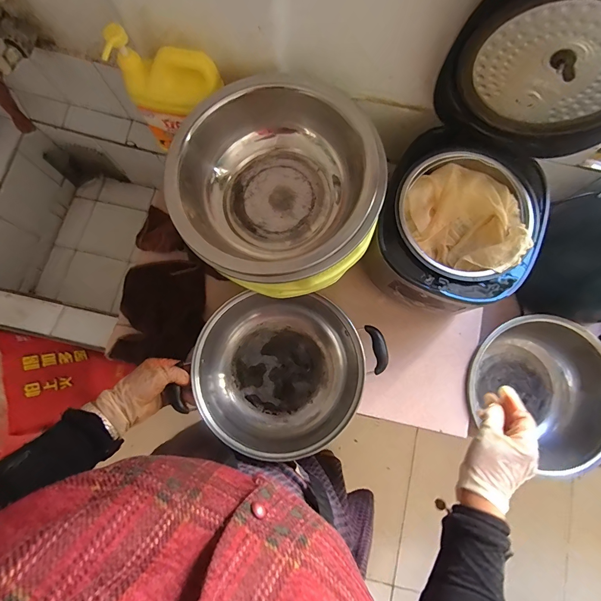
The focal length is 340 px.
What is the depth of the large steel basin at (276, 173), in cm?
50.5
